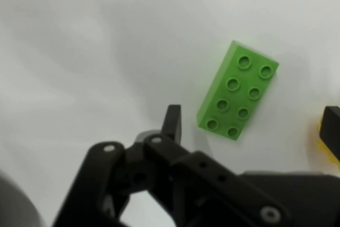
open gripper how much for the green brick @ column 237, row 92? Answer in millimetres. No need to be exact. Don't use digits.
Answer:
Thirty-six millimetres
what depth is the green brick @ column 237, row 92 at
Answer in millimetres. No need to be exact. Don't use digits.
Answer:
One hundred seventy-nine millimetres
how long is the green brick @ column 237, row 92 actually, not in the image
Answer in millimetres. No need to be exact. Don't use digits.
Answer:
Sixty-five millimetres
